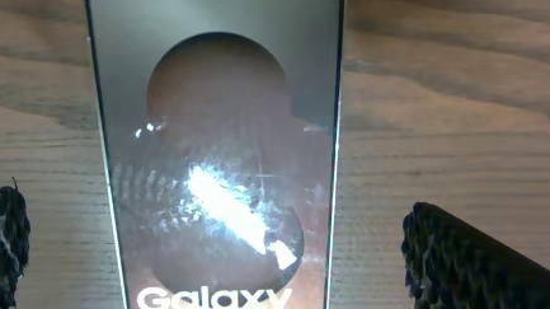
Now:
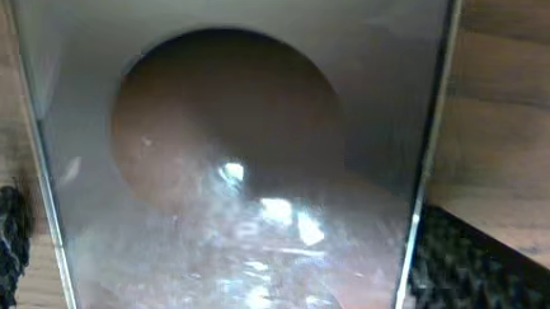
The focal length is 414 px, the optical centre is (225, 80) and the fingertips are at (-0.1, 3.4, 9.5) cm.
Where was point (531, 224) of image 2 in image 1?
[413, 154]
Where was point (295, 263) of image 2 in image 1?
[265, 184]
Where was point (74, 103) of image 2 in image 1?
[124, 84]
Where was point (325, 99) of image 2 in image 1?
[274, 75]
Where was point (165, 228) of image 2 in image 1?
[180, 166]
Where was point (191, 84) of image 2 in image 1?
[194, 69]
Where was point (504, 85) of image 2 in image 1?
[382, 64]
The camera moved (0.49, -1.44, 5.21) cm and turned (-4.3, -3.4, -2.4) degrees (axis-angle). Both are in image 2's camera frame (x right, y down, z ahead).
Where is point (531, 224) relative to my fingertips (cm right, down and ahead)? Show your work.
In image 1: (413, 154)
Lens distortion: small
With the camera's turn undone = (413, 154) rotated by (4.3, 3.4, 2.4) degrees = (438, 132)
Disparity in x = 438 - 531 = -93 px
Pixels from centre = 438 - 225 = 213 px
Depth = (focal length * move right - pixels from centre * move ahead) / disparity = (414 * 0.49 - 213 * 5.21) / (-93) = (202.86 - 1109.73) / (-93) = -906.87 / (-93) = 9.8 cm
Right of the camera = (x - centre x) * depth / focal length = (531 - 225) * 9.8 / 414 = 7.2 cm
Down from the camera = (y - centre y) * depth / focal length = (224 - 80) * 9.8 / 414 = 3.4 cm
Offset = (right, down, depth) - fingertips = (7.2, 3.4, 9.8) - (-0.1, 3.4, 9.5) = (7.3, 0.0, 0.3) cm
Between the fingers? no
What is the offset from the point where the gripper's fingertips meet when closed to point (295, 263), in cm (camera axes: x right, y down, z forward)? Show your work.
In image 1: (265, 184)
Lens distortion: small
With the camera's turn undone = (265, 184) rotated by (4.3, 3.4, 2.4) degrees = (285, 154)
Disparity in y = 154 - 263 = -109 px
Pixels from centre = 154 - 80 = 74 px
Depth = (focal length * move down - pixels from centre * move ahead) / disparity = (414 * (-1.44) - 74 * 5.21) / (-109) = (-596.16 - 385.54) / (-109) = -981.7 / (-109) = 9.0 cm
Right of the camera = (x - centre x) * depth / focal length = (295 - 225) * 9.0 / 414 = 1.5 cm
Down from the camera = (y - centre y) * depth / focal length = (263 - 80) * 9.0 / 414 = 4.0 cm
Offset = (right, down, depth) - fingertips = (1.5, 4.0, 9.0) - (-0.1, 3.4, 9.5) = (1.6, 0.6, -0.5) cm
Between the fingers? yes
